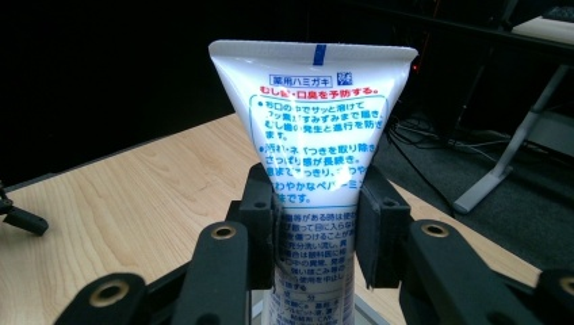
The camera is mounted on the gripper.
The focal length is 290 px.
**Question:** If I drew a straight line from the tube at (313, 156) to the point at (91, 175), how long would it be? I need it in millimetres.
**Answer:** Roughly 457 mm in a straight line.

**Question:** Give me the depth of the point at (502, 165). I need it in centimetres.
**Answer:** About 147.0 cm from the camera.

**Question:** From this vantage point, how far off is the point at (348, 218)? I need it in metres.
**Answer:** The camera is 0.086 m from the point at (348, 218).

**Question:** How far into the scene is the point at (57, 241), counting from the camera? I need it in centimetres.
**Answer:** Roughly 33.9 cm.

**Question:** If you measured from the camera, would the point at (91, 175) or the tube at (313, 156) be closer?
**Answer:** The tube at (313, 156) sits closer.

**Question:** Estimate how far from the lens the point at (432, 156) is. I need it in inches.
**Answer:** I'd say 66.9 in.

